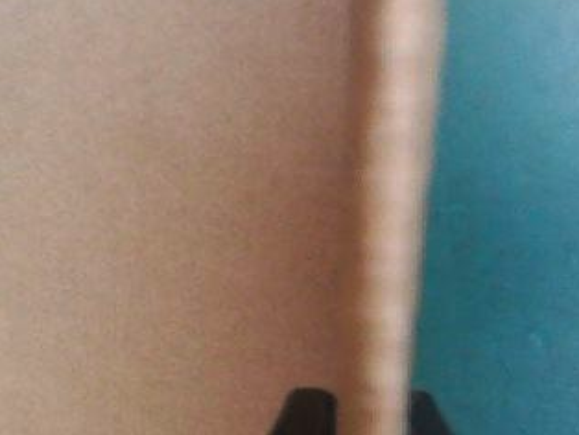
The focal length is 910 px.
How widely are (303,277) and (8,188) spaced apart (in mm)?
52

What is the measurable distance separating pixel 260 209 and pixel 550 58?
0.175 ft

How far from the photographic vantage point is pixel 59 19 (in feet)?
0.492

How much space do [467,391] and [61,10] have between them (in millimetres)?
94

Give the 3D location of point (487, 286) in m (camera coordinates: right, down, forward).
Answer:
(0.034, 0.012, 0.156)

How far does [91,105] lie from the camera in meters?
0.153

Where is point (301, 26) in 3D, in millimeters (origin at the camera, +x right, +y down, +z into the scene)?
(2, -30, 143)

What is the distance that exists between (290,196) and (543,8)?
51mm

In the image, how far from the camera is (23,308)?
0.164 m

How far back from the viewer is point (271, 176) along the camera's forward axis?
15.0 centimetres

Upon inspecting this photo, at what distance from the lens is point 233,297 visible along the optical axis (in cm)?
15.7

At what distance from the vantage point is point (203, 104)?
0.490 ft

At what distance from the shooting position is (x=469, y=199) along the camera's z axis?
0.152 metres

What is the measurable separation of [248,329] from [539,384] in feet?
0.171

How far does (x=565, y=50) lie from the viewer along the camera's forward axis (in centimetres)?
14.4

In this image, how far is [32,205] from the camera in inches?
6.26

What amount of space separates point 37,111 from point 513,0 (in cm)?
8.0

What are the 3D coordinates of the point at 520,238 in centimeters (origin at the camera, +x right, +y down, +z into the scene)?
(3.9, 0.4, 15.3)
